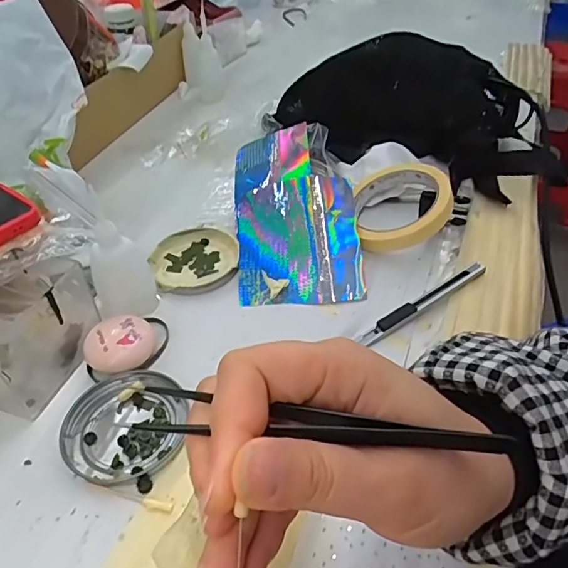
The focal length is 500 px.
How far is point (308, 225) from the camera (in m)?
0.43
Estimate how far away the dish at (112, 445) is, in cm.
32.6
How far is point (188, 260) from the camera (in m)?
0.44
